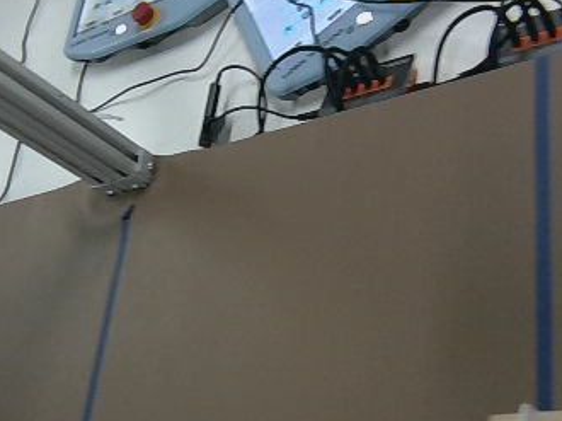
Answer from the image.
For this image, is the point at column 264, row 362 less than 30 cm away from the camera? Reply YES or NO. NO.
How far is the point at column 416, row 50 located from the point at column 177, row 113? Use a full sentence. The straight-line distance between the point at column 416, row 50 and the point at column 177, row 113 is 32.1 cm.
What is the distance between the camera and the point at column 177, row 113? Use a full sentence. The distance from the camera to the point at column 177, row 113 is 96.6 cm.
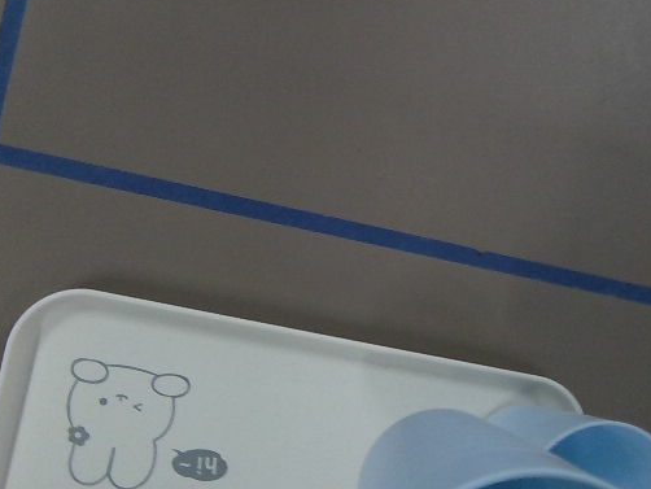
For this image, is the point at column 166, row 131 less than 20 cm away from the camera? Reply YES or NO. NO.
How far is the point at column 166, row 131 located from the point at column 468, row 232? Use a full sentence. The straight-line distance between the point at column 166, row 131 and the point at column 468, row 232 is 17.2 cm.
What is the distance between the camera and the point at column 429, row 254? Use a full sentence. The distance from the camera to the point at column 429, row 254 is 33.2 cm.
